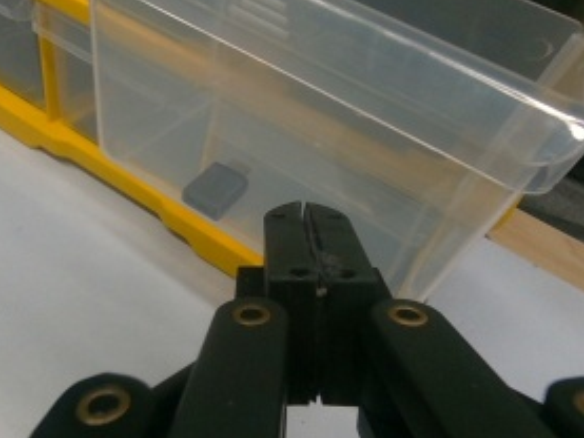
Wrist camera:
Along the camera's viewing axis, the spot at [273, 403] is five centimetres out.
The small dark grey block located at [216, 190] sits fourteen centimetres from the camera.
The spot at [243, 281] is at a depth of ten centimetres.
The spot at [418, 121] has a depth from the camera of nine centimetres.
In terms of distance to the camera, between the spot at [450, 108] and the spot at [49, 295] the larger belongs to the spot at [49, 295].
